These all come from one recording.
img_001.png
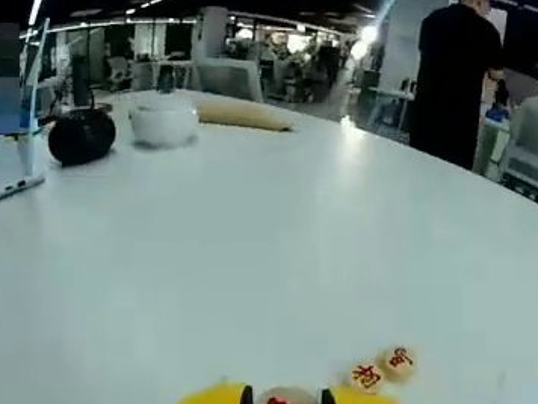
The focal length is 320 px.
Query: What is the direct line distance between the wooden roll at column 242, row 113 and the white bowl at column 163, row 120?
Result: 11.8 inches
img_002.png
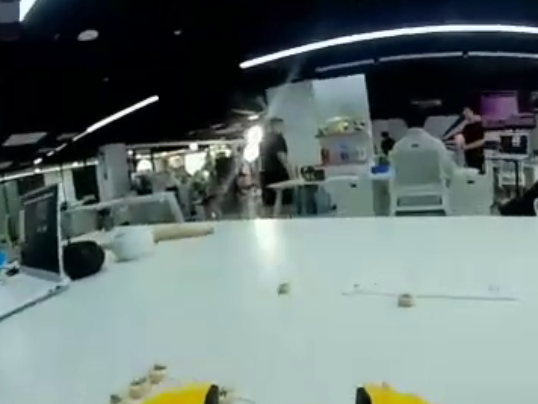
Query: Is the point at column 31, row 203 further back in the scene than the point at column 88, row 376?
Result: Yes
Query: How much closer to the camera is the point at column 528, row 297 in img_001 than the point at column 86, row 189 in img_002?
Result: 198.5 inches
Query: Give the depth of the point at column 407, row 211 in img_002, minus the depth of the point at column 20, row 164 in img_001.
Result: 79.7 inches
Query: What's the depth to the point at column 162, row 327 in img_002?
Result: 17.2 inches
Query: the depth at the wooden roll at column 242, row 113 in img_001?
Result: 33.6 inches
